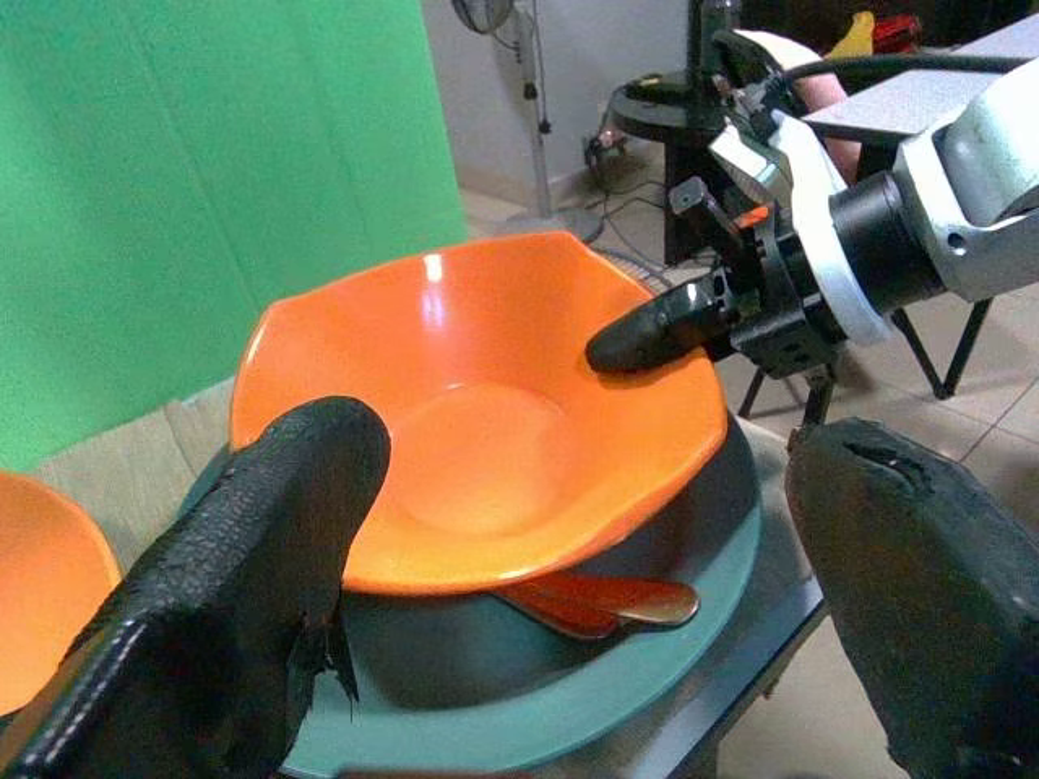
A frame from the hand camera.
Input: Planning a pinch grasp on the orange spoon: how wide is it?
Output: It's about 0.8 inches across.
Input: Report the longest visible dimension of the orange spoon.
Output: Approximately 2.6 inches.
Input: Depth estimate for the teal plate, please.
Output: 8.4 inches or so.
